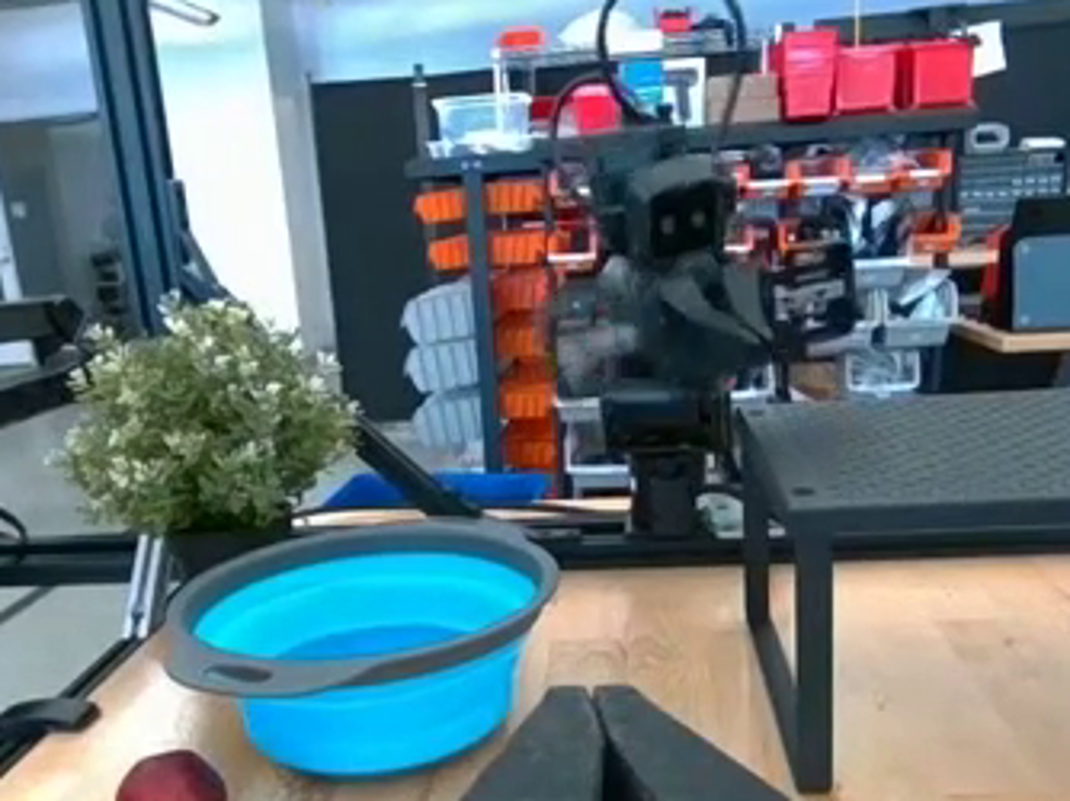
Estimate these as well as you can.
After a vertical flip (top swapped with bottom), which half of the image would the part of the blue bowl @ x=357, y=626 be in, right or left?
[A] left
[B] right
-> [A] left
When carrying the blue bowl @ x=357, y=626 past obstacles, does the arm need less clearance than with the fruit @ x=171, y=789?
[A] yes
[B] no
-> [B] no
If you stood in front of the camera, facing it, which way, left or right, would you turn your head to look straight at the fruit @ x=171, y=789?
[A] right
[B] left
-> [A] right
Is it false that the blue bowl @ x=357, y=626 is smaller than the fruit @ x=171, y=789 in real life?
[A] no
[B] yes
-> [B] yes
